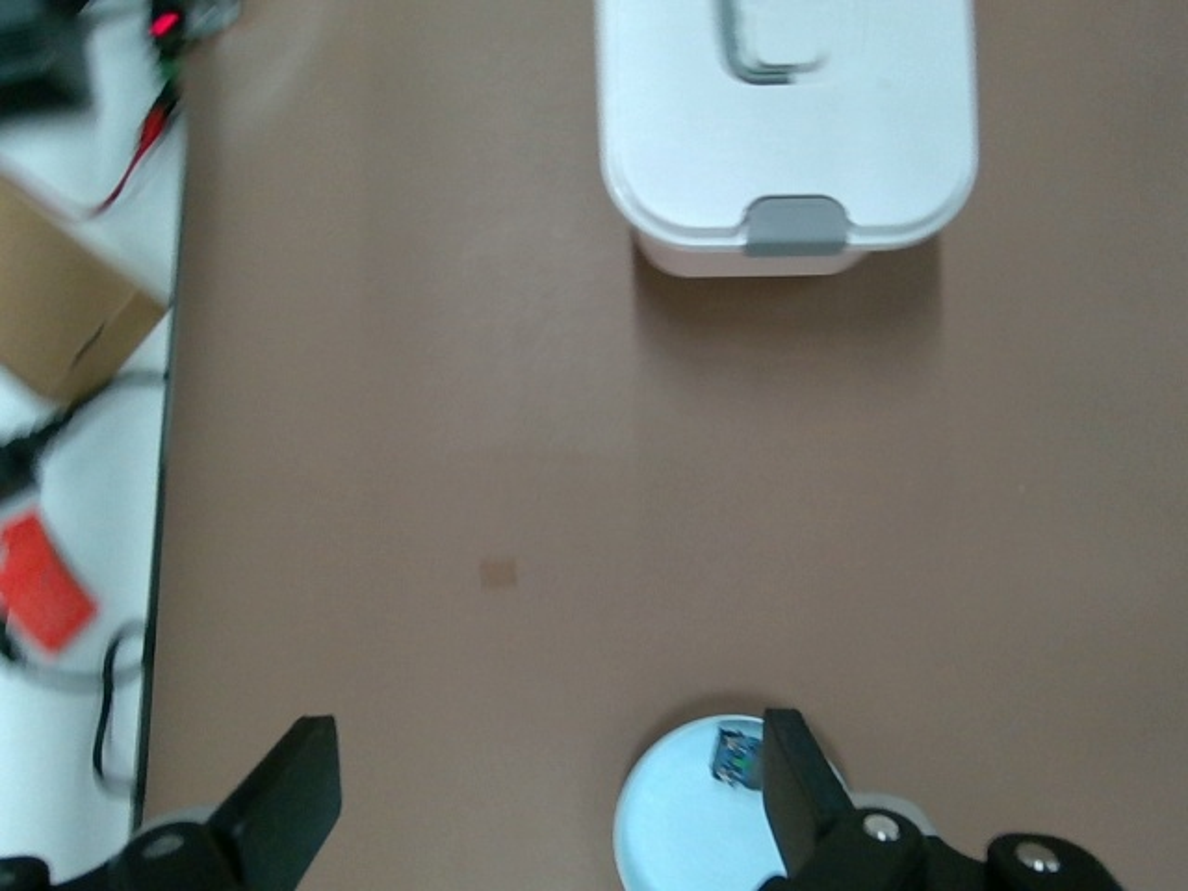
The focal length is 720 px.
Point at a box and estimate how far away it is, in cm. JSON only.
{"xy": [789, 138], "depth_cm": 45.8}
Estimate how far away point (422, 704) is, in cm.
58.1
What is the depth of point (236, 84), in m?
0.64
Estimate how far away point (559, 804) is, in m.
0.57
